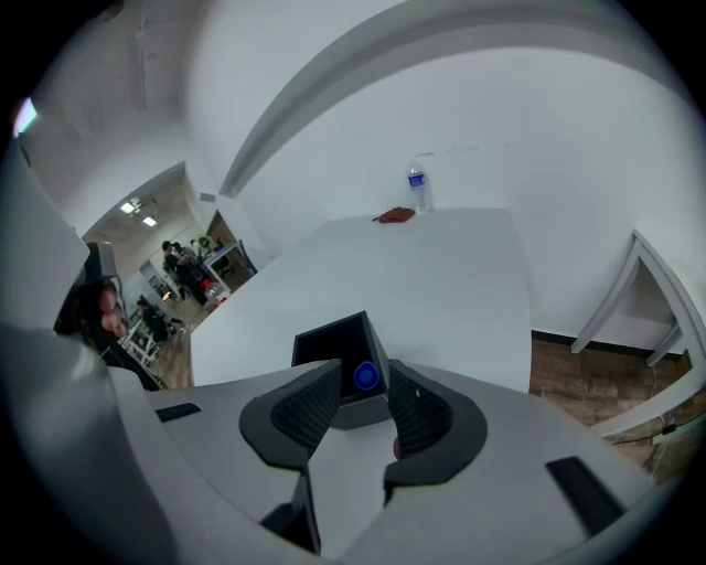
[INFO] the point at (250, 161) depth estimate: 102.2 cm.
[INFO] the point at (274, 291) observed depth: 56.8 cm.
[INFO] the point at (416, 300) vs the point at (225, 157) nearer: The point at (416, 300).
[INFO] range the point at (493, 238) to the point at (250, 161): 159.4 cm.
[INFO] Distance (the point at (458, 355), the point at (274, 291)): 57.6 cm.
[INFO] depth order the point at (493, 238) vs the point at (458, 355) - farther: The point at (493, 238).
